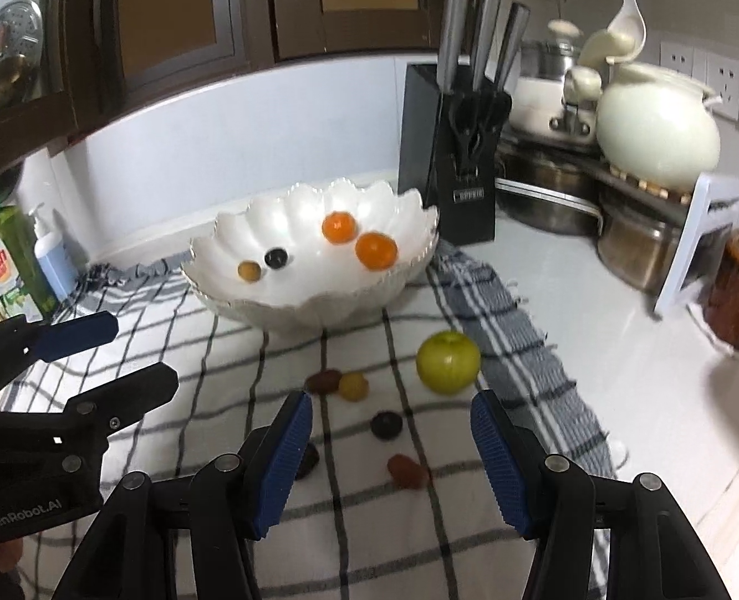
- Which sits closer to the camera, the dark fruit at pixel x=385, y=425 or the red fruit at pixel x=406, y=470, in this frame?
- The red fruit.
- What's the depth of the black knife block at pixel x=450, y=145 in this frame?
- 13.8 in.
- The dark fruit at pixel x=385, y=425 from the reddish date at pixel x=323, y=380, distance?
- 2.5 in.
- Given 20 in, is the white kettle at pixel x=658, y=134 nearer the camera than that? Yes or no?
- Yes.
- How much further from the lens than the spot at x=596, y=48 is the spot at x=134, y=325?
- 5.4 in.
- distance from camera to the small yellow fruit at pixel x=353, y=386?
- 9.8 in.
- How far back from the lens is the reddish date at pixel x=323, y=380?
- 10.2 in.
